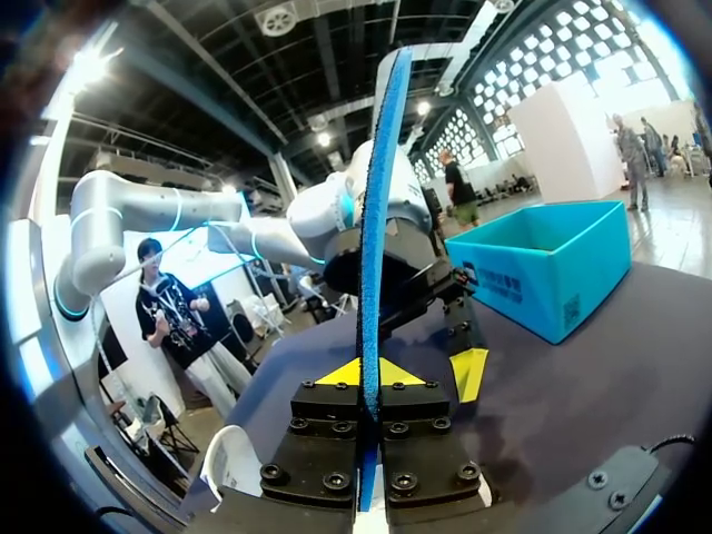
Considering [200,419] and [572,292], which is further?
[200,419]

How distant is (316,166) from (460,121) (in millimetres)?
5045

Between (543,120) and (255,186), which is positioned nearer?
(543,120)

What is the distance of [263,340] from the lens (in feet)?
11.122

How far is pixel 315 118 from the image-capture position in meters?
5.068

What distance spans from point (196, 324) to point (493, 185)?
7401mm

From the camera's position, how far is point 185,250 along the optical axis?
155.8cm

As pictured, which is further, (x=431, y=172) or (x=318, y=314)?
(x=431, y=172)

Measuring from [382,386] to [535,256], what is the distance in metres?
0.279

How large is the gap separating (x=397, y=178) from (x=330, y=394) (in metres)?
0.250

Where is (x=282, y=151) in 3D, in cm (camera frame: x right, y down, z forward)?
(-258.5, -351.4, 575.1)

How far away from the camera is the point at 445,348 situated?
0.395 m

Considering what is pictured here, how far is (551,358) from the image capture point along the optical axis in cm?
23.8

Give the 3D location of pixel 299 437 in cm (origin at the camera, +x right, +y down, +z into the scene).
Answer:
(-2.4, 5.4, 6.0)

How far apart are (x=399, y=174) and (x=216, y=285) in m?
3.406

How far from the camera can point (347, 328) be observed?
687 millimetres

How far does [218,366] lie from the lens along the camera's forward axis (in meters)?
1.343

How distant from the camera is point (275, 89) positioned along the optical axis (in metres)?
3.742

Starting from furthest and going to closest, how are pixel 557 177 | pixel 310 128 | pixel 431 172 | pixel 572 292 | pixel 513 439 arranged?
pixel 431 172, pixel 310 128, pixel 557 177, pixel 572 292, pixel 513 439

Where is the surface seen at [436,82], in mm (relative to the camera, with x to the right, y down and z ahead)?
(1889, -5560, 4952)

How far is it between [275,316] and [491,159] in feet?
23.424

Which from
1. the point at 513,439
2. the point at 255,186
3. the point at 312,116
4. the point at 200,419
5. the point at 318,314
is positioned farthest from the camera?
the point at 255,186

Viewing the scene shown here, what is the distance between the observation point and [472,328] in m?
0.153
